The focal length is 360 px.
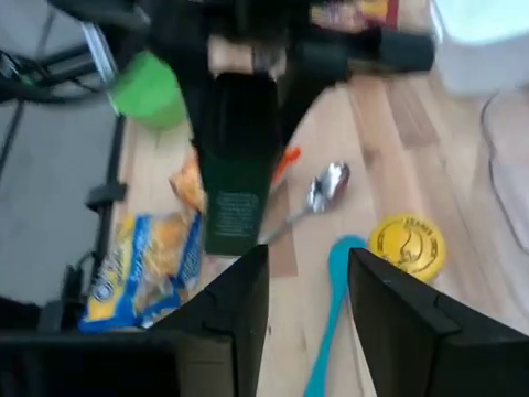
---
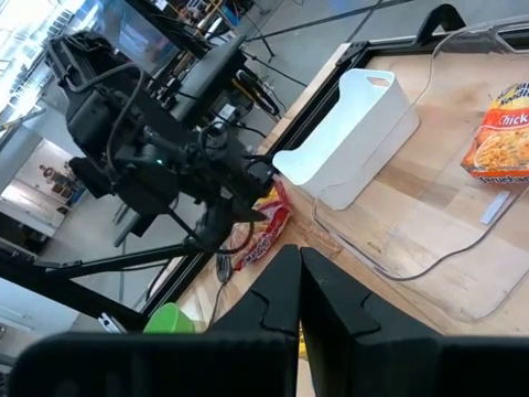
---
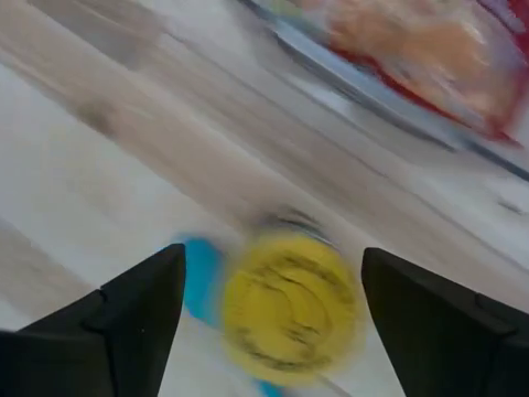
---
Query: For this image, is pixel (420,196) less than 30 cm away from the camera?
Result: yes
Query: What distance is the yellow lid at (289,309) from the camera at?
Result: 11.2 cm
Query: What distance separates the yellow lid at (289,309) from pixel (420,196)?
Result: 13.8 cm
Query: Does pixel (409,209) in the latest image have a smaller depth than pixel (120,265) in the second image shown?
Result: yes
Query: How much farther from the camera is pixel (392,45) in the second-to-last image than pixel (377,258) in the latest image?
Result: 55.4 cm
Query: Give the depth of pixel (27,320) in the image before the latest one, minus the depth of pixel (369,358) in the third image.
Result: 359.0 cm
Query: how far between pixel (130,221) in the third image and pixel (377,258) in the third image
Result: 17.3 cm
